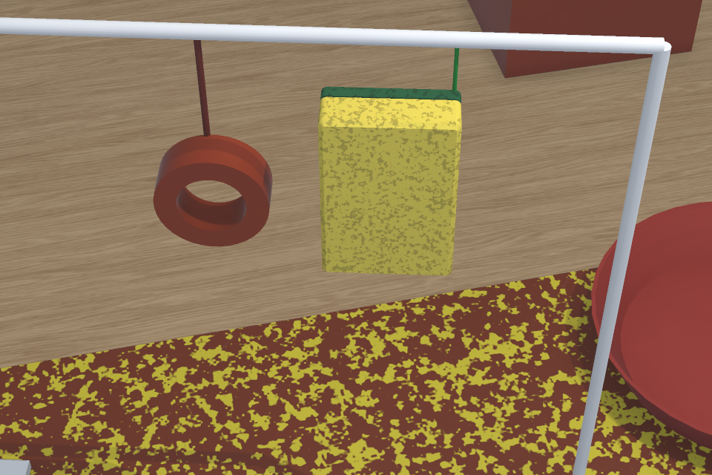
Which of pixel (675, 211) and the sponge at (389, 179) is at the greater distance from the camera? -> Pixel (675, 211)
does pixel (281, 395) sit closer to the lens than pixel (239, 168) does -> No
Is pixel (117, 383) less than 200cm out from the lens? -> Yes
